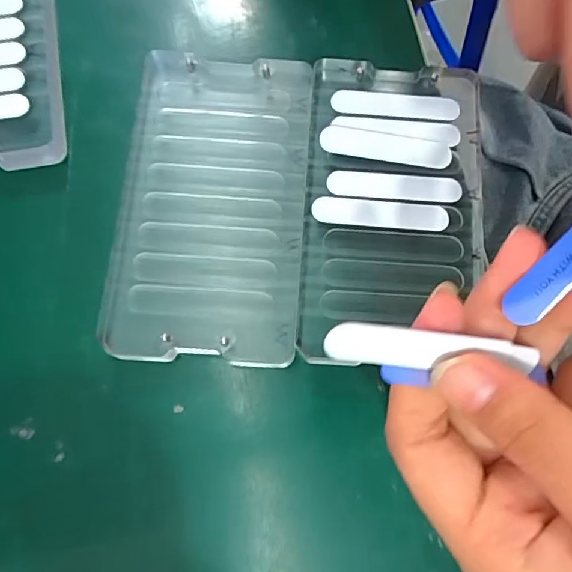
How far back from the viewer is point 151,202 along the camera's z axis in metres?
0.186

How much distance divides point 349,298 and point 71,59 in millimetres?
157

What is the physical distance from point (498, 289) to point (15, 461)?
0.169m

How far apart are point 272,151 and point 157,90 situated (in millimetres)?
53

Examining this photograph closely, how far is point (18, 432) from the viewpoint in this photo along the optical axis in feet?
0.577

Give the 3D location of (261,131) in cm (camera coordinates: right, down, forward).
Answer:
(-0.9, -6.0, 19.4)

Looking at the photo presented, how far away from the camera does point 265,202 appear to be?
7.29 inches

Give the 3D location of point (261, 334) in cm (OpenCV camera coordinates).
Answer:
(-0.8, 1.7, 17.1)

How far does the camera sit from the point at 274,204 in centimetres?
18.5

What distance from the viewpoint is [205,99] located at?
199 mm

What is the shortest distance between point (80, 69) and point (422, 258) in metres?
0.164

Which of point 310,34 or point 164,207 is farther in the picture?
point 310,34

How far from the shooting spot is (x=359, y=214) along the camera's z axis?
18.1cm

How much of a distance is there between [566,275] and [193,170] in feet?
0.448

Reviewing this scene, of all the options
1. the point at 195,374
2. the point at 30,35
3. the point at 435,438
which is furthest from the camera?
the point at 30,35

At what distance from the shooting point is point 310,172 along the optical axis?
18.8 cm

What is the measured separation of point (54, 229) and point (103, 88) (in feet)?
0.216

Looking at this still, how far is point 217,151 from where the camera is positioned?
0.631 ft

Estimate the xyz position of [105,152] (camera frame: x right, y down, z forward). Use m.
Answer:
(-0.073, -0.054, 0.207)

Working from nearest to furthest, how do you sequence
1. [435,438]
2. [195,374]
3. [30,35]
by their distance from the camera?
[435,438], [195,374], [30,35]

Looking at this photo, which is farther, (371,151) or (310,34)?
(310,34)

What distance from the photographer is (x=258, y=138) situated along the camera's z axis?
0.194 meters
